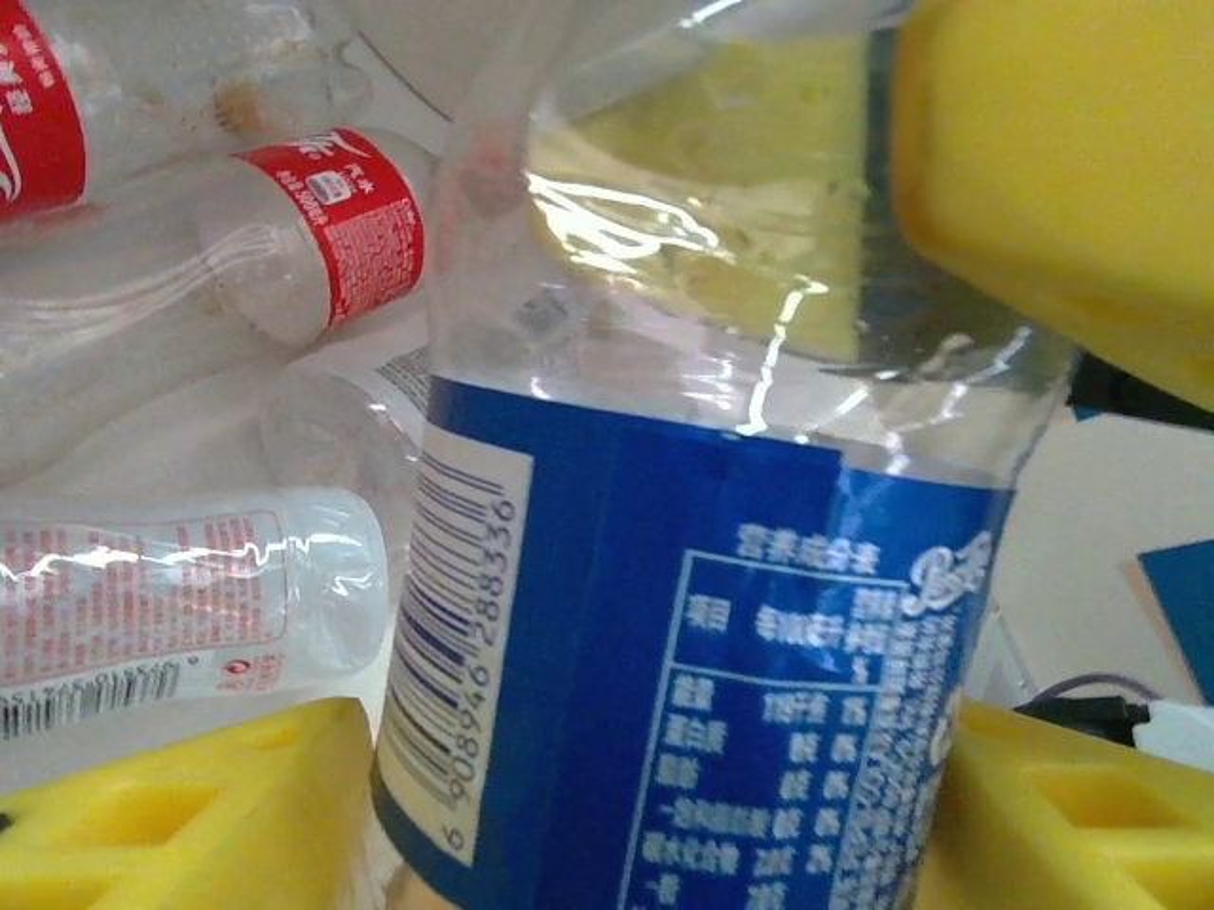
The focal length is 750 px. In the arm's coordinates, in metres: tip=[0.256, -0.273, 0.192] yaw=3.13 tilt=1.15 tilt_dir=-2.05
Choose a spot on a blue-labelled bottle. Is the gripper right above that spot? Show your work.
Blue-labelled bottle: pixel (721, 647)
Spot straight below the gripper: (620, 731)
Offset right in the picture ≈ -0.022 m (measured parallel to the ground, though from here the point appears right of the landing spot)
Offset up in the picture ≈ 0.001 m
Picture right, in the arm's axes = (cos(yaw), sin(yaw)) = (cos(3.13), sin(3.13)) = (-1.000, 0.012)
Picture up, in the arm's axes = (-sin(yaw), cos(yaw)) = (-0.012, -1.000)
Move = offset right × picture right + offset up × picture up = -0.022 × (-1.000, 0.012) + 0.001 × (-0.012, -1.000) = (0.022, -0.001) m
Goal = tip + move = (0.256, -0.273) + (0.022, -0.001) = (0.278, -0.274) m
Length of the move = √(0.022² + (-0.001)²) = 0.022 m
Lined up (within 0.02 m)? 0.022 ≥ 0.02, so no
